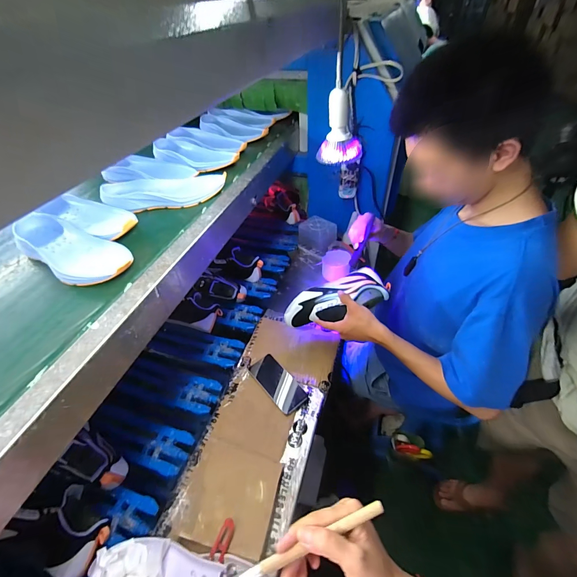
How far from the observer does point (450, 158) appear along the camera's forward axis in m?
0.520

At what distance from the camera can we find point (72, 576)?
0.541 metres

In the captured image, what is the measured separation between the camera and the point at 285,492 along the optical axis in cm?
60.2

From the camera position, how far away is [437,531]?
1.082m

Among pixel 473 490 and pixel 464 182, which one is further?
pixel 473 490

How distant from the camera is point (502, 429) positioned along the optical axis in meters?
0.813

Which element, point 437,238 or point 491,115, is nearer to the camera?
point 491,115

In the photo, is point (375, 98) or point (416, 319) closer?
point (416, 319)

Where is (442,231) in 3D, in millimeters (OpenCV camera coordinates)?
(356, -132, 699)

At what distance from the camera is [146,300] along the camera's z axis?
0.484 metres

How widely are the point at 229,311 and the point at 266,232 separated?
1.811ft

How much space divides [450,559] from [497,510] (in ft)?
0.778

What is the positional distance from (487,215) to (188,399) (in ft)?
2.626

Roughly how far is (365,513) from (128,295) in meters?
0.432

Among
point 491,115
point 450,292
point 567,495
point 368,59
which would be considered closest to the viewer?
point 491,115

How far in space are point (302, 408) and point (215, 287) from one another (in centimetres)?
48.3

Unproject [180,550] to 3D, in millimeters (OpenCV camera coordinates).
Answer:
(-179, 435, 503)

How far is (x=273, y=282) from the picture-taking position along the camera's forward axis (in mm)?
1068

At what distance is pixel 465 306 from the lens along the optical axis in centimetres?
57.3

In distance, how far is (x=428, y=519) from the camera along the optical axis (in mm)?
1103

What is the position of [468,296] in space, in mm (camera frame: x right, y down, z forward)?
(339, 15, 571)

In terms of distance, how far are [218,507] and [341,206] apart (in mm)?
943

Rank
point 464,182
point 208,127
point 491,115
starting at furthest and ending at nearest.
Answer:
point 208,127, point 464,182, point 491,115
